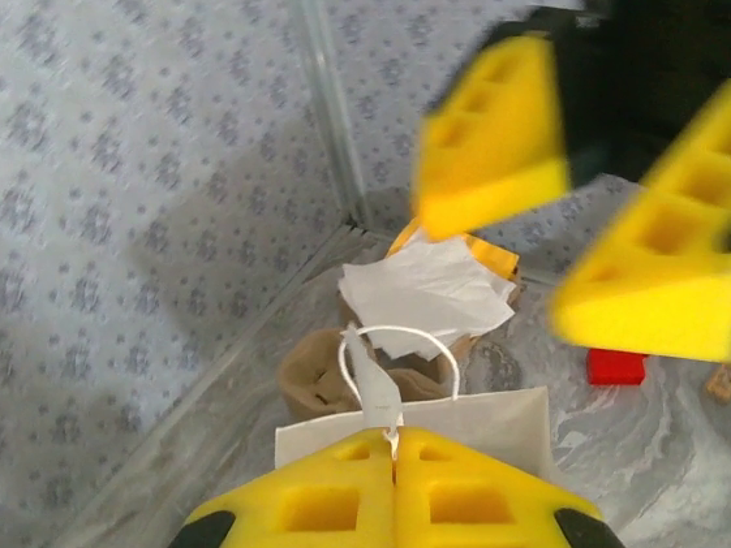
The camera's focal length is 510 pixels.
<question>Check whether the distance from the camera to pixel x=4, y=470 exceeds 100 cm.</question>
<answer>no</answer>
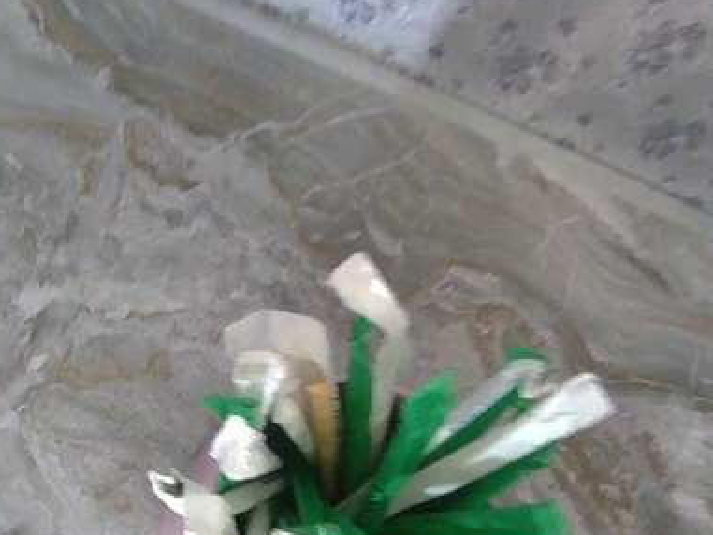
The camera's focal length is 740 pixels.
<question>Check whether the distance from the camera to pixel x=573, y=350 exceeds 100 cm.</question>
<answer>no</answer>
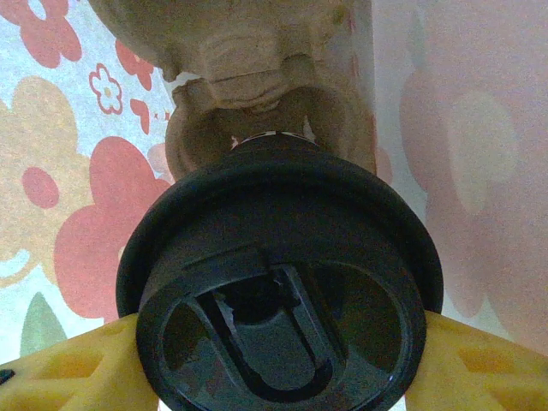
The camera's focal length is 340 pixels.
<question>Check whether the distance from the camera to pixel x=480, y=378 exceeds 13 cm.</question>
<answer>no</answer>
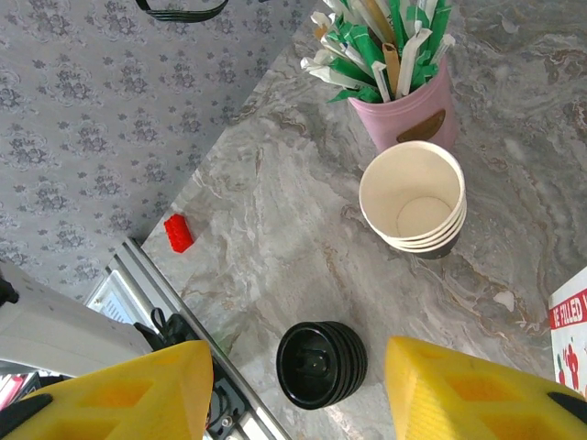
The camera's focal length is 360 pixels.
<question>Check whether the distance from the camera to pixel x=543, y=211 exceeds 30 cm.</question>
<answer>yes</answer>
